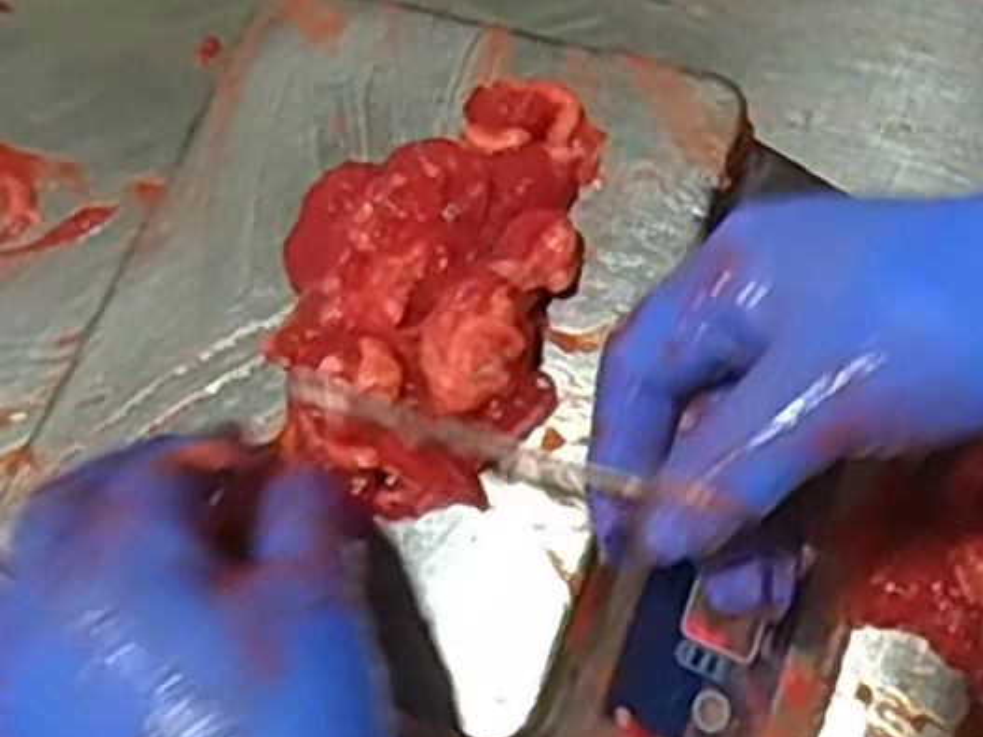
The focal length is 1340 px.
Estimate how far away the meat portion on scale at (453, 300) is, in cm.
41.5
